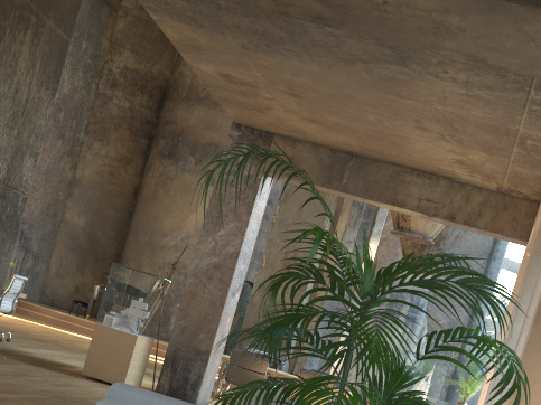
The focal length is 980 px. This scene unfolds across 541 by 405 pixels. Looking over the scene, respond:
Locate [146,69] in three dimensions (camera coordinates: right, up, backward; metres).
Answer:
(-3.58, 3.70, -29.92)

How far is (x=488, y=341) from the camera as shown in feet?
11.3

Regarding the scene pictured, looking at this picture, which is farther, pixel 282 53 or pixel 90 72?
pixel 90 72

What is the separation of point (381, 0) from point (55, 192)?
22.8m

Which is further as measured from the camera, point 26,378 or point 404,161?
point 404,161

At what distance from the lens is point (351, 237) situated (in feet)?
64.4

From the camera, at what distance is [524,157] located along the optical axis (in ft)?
36.3

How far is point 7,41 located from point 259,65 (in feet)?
15.0

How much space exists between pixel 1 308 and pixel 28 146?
8.30 m

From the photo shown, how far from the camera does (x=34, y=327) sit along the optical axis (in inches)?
837

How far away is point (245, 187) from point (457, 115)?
13.6 feet

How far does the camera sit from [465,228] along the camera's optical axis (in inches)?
525

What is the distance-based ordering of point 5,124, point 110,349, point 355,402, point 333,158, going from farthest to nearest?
point 333,158 → point 110,349 → point 5,124 → point 355,402

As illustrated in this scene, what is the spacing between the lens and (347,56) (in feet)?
31.4

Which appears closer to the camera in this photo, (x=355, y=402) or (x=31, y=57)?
(x=355, y=402)

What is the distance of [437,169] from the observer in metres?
13.0

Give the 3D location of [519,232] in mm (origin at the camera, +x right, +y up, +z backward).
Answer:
(3237, -386, -13004)

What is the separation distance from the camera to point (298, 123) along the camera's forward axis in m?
12.8

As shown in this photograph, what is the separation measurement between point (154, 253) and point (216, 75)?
16.8 m

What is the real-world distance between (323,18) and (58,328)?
60.6 ft

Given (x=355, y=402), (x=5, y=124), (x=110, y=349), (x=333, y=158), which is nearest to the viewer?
(x=355, y=402)

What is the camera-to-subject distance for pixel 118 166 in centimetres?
2951

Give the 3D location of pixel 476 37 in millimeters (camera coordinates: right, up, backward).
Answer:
(1256, 978, -6342)
